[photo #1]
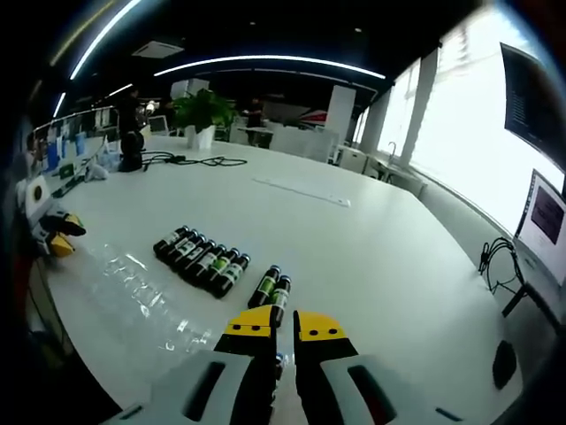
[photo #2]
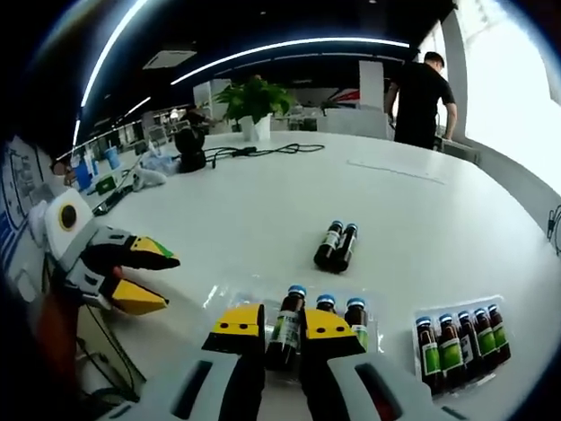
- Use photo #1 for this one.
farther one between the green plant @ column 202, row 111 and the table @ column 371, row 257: the green plant
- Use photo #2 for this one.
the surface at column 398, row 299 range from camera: 13.7 cm
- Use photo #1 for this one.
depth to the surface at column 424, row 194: 143.9 cm
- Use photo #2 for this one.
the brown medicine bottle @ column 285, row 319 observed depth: 9.8 cm
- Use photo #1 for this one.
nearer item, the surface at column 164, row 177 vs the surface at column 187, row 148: the surface at column 164, row 177
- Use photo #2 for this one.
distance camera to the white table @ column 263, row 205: 30.8 cm
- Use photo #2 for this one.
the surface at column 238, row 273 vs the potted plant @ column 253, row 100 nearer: the surface at column 238, row 273
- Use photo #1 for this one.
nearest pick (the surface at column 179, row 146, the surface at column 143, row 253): the surface at column 143, row 253
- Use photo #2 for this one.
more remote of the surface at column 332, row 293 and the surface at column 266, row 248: the surface at column 266, row 248
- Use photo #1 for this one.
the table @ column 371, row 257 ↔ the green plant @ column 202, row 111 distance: 90.1 cm
